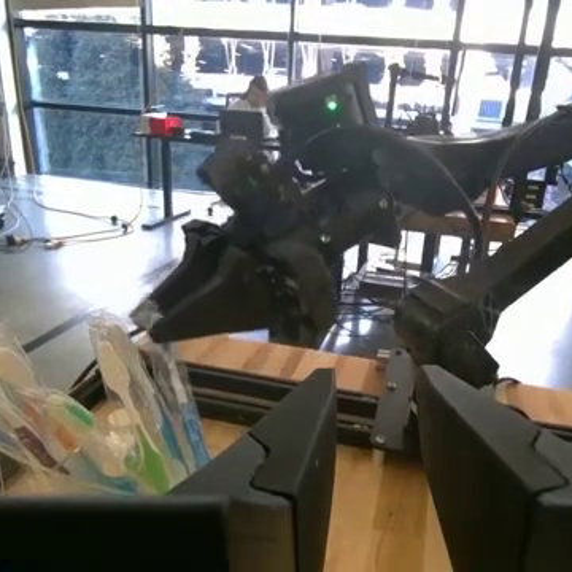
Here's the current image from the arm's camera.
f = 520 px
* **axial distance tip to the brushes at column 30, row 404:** 6.9in.
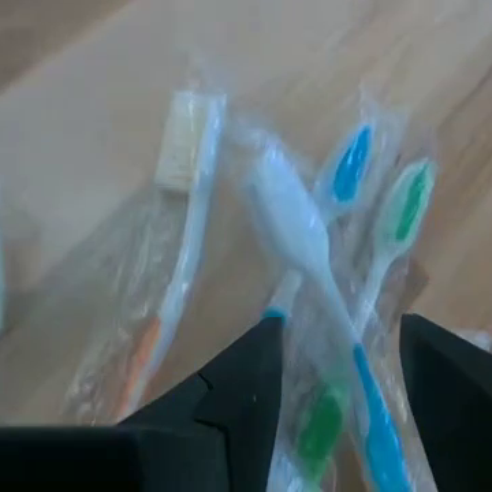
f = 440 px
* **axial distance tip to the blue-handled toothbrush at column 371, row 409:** 0.5in.
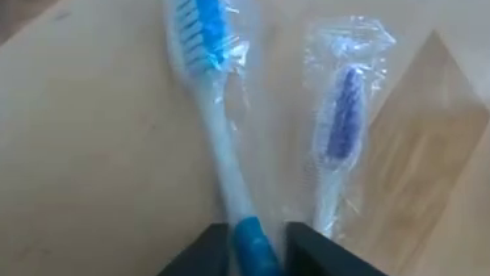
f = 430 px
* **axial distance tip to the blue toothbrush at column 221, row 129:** 0.4in.
